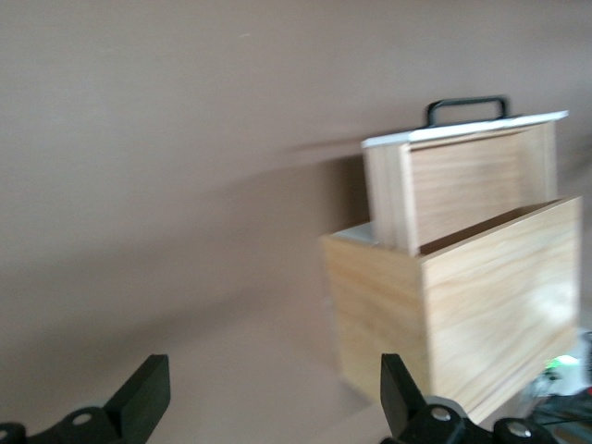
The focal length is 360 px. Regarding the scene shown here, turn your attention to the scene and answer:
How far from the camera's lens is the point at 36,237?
1.235ft

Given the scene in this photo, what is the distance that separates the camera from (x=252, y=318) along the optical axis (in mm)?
519

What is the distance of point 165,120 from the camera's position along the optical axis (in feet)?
1.391

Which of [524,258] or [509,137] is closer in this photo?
[524,258]

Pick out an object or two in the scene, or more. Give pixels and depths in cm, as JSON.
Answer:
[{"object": "drawer", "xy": [472, 185], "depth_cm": 58.0}]

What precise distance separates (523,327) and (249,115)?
0.495 meters

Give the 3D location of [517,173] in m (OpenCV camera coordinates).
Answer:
(0.393, -0.095, 0.639)

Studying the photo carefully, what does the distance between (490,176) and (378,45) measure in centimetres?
28.5

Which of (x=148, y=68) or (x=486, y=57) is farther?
(x=486, y=57)

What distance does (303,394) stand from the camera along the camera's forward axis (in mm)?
584

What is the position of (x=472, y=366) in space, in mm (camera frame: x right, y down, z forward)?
(228, 185, 468)

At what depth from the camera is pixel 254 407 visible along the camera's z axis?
1.773ft

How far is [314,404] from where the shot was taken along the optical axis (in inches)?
23.57

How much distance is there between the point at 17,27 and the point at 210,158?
0.222m

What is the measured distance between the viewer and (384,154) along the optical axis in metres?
0.451

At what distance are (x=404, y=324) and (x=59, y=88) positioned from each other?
18.61 inches

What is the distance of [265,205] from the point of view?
0.506 metres

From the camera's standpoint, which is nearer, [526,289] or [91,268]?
[91,268]
